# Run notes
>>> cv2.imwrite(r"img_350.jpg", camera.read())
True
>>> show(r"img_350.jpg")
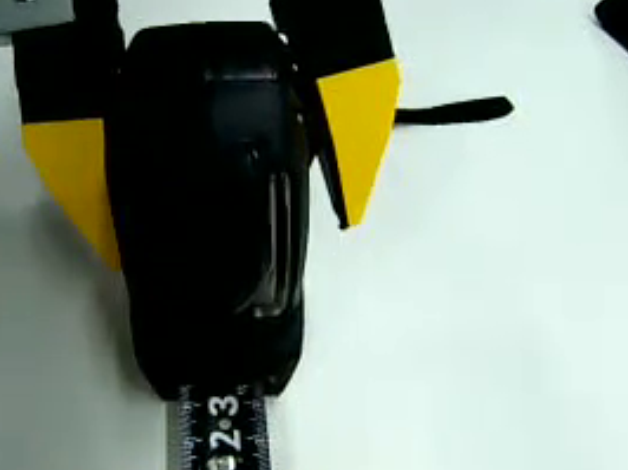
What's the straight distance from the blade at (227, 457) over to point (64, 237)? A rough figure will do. around 11 centimeters
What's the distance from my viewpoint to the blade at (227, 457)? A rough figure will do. around 12 centimeters
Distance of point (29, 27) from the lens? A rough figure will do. around 10 centimeters
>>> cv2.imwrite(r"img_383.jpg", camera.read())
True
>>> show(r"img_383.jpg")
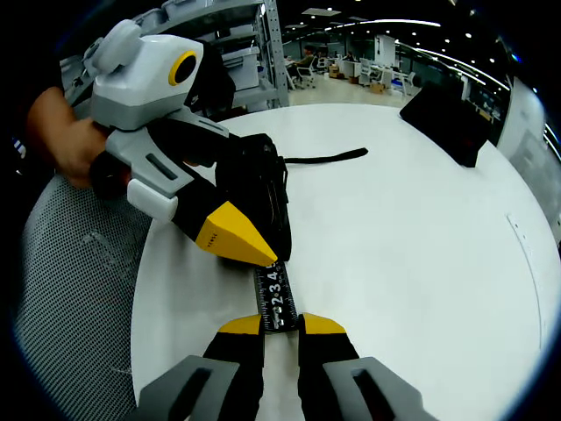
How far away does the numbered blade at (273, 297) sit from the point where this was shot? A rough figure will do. around 11 centimeters
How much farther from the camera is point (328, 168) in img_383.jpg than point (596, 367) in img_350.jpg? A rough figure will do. 8 centimeters
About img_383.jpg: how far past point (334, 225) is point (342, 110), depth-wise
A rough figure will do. around 20 centimeters
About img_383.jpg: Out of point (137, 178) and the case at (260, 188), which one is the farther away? the case at (260, 188)
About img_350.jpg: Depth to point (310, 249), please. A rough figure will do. around 19 centimeters
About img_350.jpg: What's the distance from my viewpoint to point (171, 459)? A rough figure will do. around 13 centimeters
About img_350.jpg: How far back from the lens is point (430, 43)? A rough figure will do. around 32 centimeters
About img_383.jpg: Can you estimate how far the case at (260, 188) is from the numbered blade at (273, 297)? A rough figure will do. around 8 centimeters
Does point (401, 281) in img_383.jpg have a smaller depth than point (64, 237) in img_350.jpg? yep
